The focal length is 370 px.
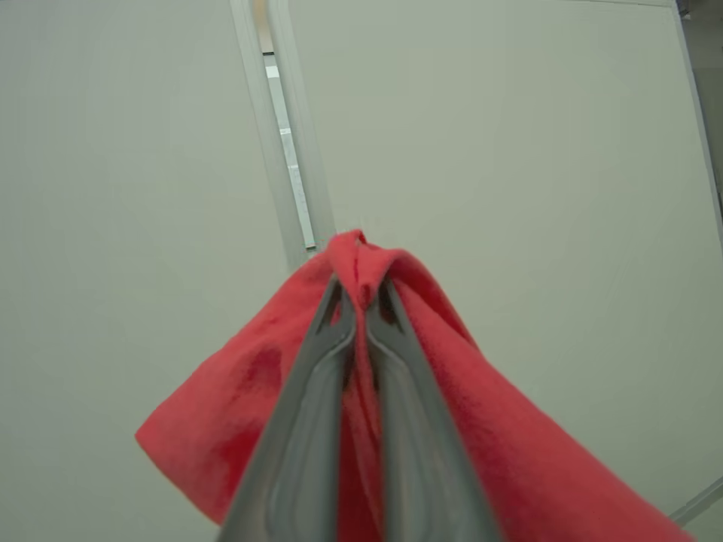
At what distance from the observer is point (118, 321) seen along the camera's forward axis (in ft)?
1.57

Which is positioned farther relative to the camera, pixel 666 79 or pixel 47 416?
pixel 666 79

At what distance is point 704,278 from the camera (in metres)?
0.75

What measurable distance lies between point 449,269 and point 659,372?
53.8 centimetres

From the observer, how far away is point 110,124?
47.5 centimetres

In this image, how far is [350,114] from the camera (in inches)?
21.91

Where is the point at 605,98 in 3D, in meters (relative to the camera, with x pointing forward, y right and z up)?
(0.671, 0.452, 0.320)

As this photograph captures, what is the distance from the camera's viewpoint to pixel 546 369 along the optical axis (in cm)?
68.2

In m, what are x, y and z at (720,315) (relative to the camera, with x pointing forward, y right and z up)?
(0.826, 0.809, -0.100)

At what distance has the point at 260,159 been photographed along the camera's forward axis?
0.53m

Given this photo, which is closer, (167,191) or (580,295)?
(167,191)

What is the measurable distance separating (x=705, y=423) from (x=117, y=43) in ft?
4.32

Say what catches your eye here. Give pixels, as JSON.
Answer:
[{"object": "red garment", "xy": [229, 422]}]

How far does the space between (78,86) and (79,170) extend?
116 mm

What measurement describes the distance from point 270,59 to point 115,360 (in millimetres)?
469

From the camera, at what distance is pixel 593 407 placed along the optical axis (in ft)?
2.34

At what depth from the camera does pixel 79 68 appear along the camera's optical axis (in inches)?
18.06

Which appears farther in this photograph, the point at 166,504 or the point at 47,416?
the point at 166,504
